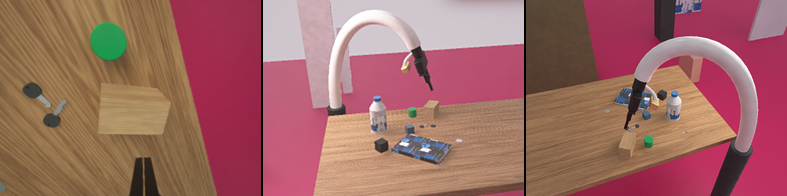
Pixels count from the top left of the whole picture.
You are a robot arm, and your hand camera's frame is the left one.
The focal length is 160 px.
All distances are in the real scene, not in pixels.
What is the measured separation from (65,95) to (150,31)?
14.3cm

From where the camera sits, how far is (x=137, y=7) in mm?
197

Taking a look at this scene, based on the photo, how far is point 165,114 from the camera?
195mm

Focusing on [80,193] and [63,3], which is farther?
[80,193]

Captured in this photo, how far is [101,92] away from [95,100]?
47 millimetres

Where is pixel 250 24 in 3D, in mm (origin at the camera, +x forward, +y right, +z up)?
(865, 685, 414)

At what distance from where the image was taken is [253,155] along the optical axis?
1334mm

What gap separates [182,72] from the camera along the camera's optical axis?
23.8 centimetres

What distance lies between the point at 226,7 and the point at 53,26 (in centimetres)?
94.0

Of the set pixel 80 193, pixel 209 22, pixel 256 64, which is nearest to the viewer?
pixel 80 193

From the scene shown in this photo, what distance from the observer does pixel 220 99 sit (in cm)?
103.1

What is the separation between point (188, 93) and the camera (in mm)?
254

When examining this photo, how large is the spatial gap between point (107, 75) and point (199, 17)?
2.633 feet

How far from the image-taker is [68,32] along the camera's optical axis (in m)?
0.20

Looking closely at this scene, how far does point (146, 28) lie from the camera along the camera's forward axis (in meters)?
0.21

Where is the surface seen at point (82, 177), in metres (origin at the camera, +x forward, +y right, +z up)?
(0.287, -0.086, -0.145)

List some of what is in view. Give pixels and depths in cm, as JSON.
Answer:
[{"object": "cylinder", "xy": [108, 41], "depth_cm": 17.2}, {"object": "key", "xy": [54, 116], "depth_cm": 23.0}, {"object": "block", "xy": [131, 110], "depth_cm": 18.5}]
